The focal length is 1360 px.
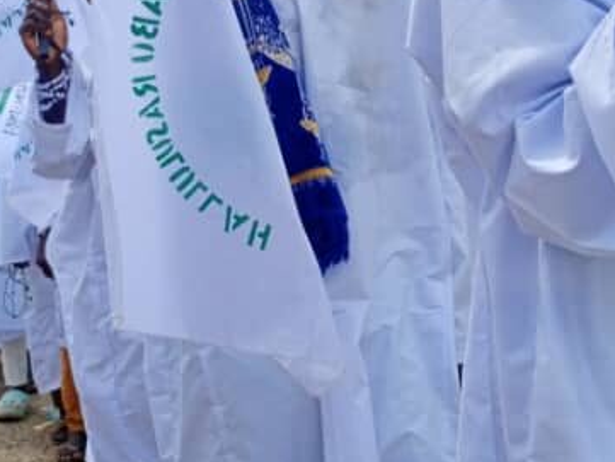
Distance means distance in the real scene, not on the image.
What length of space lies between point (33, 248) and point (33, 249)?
10 mm

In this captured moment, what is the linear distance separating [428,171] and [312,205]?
1.08ft

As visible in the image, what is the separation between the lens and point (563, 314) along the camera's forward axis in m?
1.57

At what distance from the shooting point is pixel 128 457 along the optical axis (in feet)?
11.7

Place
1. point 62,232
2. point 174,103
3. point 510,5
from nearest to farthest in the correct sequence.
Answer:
point 510,5 < point 174,103 < point 62,232

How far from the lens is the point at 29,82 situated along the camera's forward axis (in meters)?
4.48

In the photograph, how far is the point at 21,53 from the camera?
440 centimetres

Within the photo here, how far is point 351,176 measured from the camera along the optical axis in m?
2.84

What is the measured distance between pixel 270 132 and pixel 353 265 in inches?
16.3

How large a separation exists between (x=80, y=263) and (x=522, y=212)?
252 cm

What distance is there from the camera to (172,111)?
2477 millimetres

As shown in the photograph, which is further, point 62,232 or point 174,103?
point 62,232

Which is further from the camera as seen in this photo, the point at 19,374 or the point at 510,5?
the point at 19,374

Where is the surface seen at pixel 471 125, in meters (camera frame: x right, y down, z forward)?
(0.18, -0.12, 1.52)

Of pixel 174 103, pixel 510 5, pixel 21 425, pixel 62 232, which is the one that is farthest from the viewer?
pixel 21 425

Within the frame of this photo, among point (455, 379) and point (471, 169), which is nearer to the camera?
point (471, 169)

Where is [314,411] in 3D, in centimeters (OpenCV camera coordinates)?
(1, 36, 277)

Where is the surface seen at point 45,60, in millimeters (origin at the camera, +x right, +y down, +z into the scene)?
(-692, -448, 3536)

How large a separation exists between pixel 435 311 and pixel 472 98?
4.49ft

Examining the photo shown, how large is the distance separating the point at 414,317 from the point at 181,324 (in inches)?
24.3

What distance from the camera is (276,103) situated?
2.75 m

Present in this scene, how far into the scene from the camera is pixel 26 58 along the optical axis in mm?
4394

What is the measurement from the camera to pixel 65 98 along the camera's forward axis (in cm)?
360
